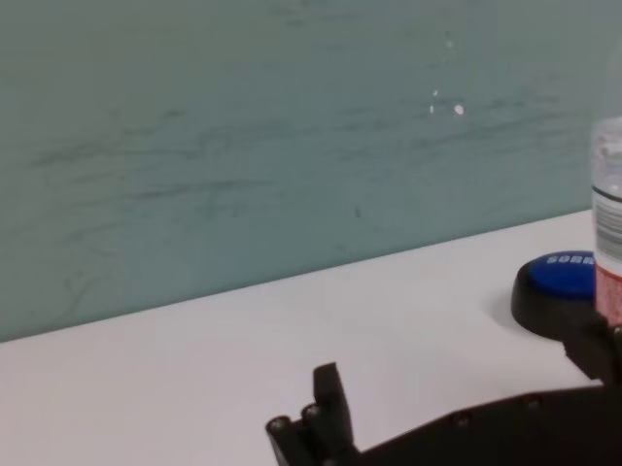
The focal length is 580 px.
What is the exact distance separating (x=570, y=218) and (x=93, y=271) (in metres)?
0.45

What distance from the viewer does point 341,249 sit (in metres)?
0.55

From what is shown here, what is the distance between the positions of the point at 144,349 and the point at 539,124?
1.330 ft

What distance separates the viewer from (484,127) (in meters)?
0.54

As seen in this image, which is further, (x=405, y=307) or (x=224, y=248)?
(x=224, y=248)

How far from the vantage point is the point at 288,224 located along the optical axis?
0.53 m

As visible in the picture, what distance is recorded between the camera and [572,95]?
55.1cm

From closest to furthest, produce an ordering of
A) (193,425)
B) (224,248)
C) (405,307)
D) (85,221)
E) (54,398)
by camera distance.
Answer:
(193,425)
(54,398)
(405,307)
(85,221)
(224,248)

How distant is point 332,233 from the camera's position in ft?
1.77

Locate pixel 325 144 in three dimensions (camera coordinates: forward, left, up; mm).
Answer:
(512, -6, 87)

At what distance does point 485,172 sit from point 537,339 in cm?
21.6

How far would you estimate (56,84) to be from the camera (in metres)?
0.45

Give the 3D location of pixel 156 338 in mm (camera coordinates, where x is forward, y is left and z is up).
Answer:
(462, 127, -75)

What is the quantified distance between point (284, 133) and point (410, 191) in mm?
132

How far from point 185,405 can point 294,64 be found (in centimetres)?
28.2

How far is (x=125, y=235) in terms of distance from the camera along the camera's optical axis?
0.50 meters

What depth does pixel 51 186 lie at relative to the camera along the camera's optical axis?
0.47 metres

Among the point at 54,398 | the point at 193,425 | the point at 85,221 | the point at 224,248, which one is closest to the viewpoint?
the point at 193,425

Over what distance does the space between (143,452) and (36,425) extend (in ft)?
0.29

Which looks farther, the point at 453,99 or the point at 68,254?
the point at 453,99

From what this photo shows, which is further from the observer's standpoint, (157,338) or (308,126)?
(308,126)

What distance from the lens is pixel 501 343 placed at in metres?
0.39

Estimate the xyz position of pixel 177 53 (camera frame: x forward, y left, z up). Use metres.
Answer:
(0.461, 0.110, 0.149)
